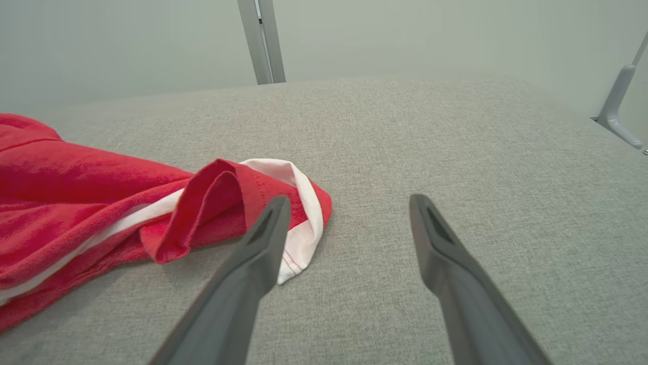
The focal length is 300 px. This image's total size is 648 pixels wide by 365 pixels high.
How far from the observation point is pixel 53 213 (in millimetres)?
197

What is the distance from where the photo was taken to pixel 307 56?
757 millimetres

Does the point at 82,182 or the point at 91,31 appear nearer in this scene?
the point at 82,182

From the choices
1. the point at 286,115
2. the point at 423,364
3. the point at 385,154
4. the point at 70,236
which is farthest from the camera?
the point at 286,115

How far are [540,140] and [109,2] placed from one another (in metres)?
0.851

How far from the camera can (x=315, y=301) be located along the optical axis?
0.183 metres

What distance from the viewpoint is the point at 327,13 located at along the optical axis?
27.34 inches

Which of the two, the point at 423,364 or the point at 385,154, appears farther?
the point at 385,154

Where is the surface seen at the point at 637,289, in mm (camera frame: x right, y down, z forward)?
(195, 67, 172)

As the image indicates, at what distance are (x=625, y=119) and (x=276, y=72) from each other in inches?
42.09

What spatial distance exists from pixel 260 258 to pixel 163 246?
0.436ft

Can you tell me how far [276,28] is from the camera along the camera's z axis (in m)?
0.713

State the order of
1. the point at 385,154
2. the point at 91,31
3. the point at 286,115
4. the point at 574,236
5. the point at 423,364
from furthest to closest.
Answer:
the point at 91,31 → the point at 286,115 → the point at 385,154 → the point at 574,236 → the point at 423,364

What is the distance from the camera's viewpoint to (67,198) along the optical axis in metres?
0.210

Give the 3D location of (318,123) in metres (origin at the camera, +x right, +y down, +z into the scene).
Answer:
(-0.006, -0.065, 0.332)

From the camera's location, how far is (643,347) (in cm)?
15.1

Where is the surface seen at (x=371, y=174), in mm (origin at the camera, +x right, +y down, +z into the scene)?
(41, -7, 259)

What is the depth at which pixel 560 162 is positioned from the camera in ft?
0.850

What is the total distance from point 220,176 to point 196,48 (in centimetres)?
66.4

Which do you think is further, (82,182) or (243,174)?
(82,182)

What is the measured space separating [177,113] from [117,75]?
1.718 ft

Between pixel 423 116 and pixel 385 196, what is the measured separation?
14.2 centimetres

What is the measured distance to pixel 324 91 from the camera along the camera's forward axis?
41.1 centimetres
